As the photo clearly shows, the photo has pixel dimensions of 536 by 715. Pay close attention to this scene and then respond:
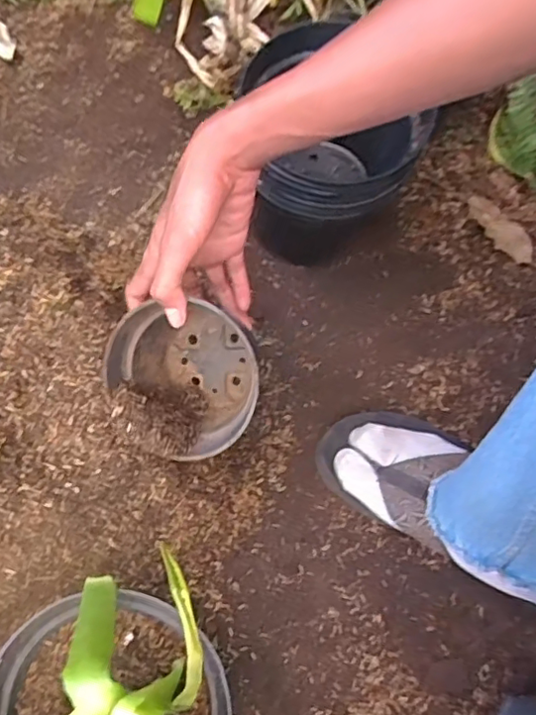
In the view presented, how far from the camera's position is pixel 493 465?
39.8 centimetres

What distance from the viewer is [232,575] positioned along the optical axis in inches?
21.40

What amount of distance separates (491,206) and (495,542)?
0.45 m

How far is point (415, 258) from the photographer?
73.3 cm

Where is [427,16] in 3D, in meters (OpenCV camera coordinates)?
(0.074, -0.165, 0.338)

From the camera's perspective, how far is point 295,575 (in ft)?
1.82

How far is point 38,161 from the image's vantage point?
2.335ft

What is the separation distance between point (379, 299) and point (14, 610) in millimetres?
504

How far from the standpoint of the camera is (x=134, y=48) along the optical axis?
789mm

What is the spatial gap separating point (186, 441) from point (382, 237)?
15.34 inches

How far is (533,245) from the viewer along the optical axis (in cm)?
74.2

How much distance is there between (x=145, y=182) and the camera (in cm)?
71.7

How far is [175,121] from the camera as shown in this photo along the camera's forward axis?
0.76 metres

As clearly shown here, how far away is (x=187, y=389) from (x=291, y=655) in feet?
0.88

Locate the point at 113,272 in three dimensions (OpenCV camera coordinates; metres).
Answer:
(-0.178, -0.085, 0.651)

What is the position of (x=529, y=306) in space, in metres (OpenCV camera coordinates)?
(0.282, -0.044, 0.715)
